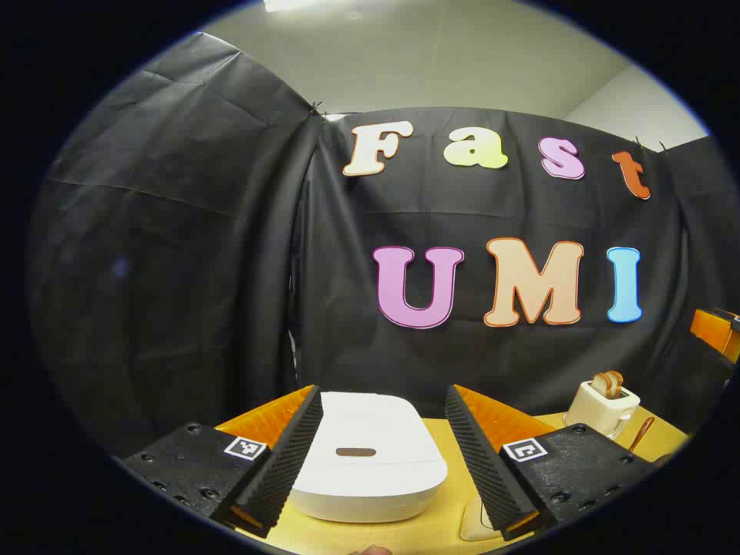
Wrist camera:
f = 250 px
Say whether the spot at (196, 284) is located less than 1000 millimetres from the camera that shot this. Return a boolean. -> true
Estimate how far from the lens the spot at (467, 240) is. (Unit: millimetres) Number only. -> 768
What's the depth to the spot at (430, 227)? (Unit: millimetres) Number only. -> 820
